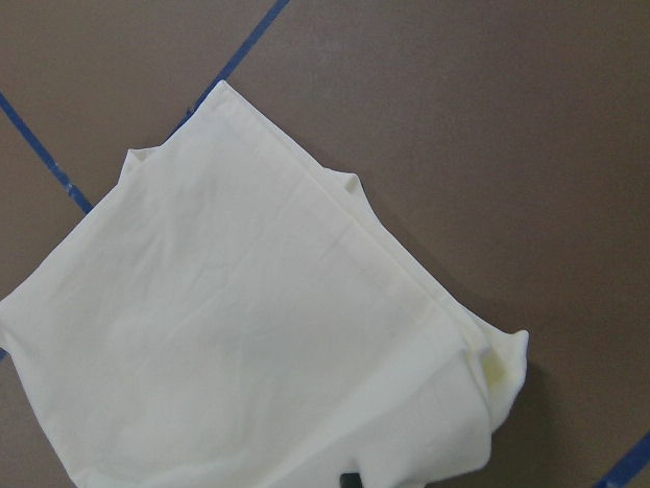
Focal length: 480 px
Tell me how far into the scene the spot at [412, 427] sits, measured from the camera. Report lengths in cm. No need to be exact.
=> About 26cm.
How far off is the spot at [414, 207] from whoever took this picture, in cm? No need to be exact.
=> About 33cm.
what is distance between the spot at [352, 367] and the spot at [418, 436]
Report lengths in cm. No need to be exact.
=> About 8cm.
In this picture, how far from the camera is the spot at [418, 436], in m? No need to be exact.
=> About 0.26m.
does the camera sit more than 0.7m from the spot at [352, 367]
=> No.
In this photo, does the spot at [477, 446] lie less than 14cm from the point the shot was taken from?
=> No.
